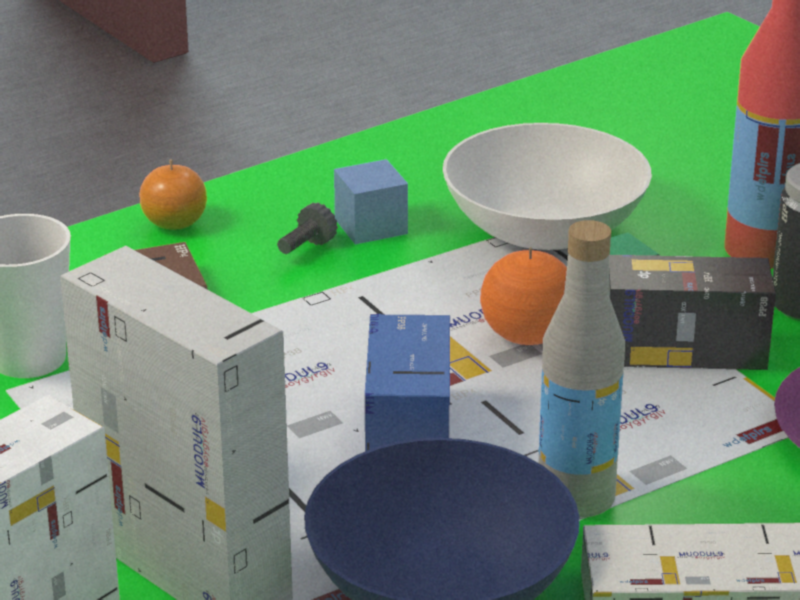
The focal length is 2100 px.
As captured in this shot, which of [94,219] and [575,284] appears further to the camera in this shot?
[94,219]

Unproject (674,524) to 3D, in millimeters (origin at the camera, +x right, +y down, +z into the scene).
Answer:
(197, 161, 1510)

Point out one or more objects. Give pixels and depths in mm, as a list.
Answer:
- bolt [310, 228]: 1921 mm
- bowl [441, 523]: 1561 mm

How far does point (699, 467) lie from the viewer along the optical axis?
1640 millimetres

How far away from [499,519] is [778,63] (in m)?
0.513

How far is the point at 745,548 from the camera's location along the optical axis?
4.874 ft

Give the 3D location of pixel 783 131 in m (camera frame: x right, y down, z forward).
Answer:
(0.334, -0.147, 1.834)

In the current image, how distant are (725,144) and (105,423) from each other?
0.868m

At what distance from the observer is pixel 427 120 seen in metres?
2.166

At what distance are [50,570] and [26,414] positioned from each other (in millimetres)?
105

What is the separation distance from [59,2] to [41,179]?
0.754m

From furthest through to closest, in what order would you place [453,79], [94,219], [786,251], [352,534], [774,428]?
[453,79], [94,219], [786,251], [774,428], [352,534]

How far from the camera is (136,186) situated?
350.0 cm

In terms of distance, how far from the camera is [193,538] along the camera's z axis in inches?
57.21

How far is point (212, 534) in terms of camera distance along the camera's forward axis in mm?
1433

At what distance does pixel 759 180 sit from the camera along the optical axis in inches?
73.40

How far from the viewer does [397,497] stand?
1562 mm

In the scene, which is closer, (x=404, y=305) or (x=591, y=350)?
(x=591, y=350)
